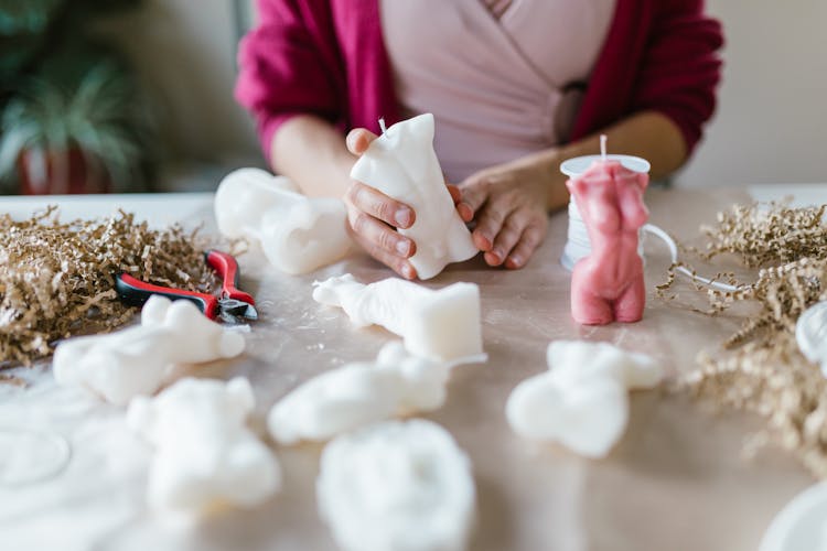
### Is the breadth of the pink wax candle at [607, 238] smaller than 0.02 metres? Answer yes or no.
No.

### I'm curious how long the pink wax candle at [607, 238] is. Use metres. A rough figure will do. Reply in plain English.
I'd say 0.11 metres.

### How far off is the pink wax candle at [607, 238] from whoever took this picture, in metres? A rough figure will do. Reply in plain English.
About 0.66 metres from the camera.

